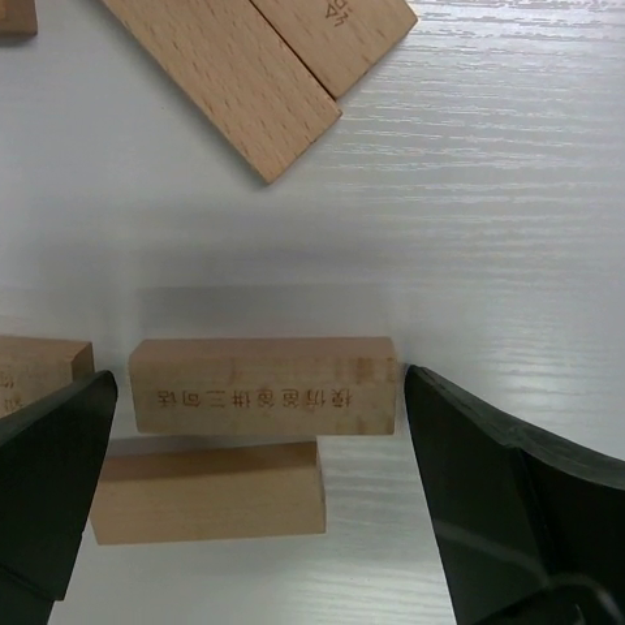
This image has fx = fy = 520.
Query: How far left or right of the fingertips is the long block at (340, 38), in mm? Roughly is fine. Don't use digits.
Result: Right by twenty millimetres.
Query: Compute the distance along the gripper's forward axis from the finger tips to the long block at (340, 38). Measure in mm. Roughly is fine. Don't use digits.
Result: Forty-one millimetres.
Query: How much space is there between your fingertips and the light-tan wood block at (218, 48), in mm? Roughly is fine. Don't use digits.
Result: Eighty-seven millimetres.
